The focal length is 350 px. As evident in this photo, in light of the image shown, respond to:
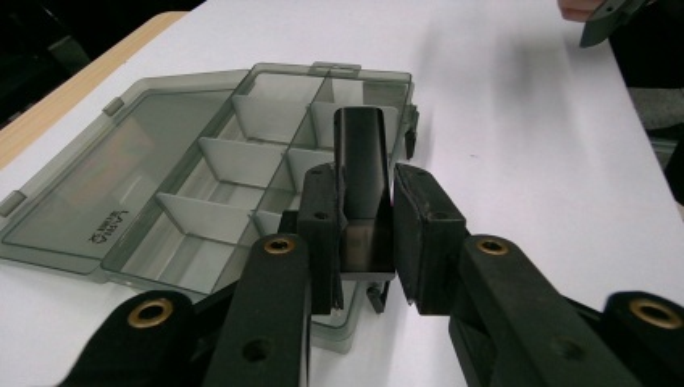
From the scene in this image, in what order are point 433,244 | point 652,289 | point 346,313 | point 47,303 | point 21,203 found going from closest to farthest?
1. point 433,244
2. point 346,313
3. point 652,289
4. point 47,303
5. point 21,203

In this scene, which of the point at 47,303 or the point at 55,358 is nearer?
the point at 55,358

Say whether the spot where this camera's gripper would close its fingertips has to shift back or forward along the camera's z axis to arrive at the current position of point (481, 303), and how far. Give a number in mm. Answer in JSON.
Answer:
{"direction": "back", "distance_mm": 51}

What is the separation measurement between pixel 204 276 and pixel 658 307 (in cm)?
20.8

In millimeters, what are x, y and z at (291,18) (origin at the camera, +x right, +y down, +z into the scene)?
(-64, -220, 438)

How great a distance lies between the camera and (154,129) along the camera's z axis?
0.993 feet

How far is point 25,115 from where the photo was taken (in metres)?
0.35

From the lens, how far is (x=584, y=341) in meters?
0.05

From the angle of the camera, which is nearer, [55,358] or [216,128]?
[55,358]

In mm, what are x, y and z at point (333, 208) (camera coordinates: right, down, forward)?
(-2, 3, 81)

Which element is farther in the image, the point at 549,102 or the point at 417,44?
the point at 417,44

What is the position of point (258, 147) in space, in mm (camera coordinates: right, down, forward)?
(-52, -29, 220)

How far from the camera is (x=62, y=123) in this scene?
326mm

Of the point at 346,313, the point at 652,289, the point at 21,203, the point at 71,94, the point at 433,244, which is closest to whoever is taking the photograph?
the point at 433,244

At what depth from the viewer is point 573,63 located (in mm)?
327

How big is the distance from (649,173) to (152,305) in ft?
0.98

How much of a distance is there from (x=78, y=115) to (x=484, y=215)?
1.222ft

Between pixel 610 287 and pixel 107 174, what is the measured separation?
0.34 metres

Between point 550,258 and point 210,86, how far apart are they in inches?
11.97

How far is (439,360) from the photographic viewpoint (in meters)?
0.17

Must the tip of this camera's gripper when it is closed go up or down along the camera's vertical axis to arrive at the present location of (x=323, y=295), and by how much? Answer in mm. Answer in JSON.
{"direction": "down", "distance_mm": 21}

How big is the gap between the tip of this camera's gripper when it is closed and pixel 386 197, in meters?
0.01

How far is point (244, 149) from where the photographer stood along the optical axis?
0.23m

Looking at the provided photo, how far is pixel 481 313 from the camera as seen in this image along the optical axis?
6.1 centimetres

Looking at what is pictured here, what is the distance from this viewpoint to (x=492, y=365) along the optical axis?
62mm

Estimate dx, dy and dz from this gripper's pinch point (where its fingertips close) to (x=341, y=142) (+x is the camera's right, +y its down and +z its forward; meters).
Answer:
(-0.010, -0.018, -0.004)

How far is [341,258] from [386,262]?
0.49 inches
